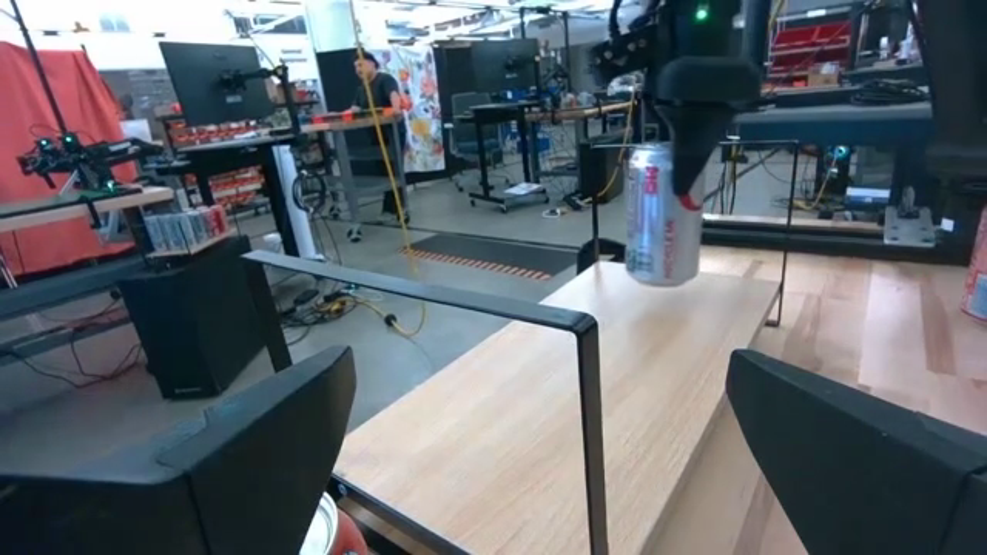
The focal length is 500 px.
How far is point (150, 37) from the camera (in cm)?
370.8
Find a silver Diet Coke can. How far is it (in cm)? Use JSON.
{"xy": [663, 216], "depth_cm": 42.8}
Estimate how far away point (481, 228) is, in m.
3.736
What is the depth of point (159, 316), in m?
2.070
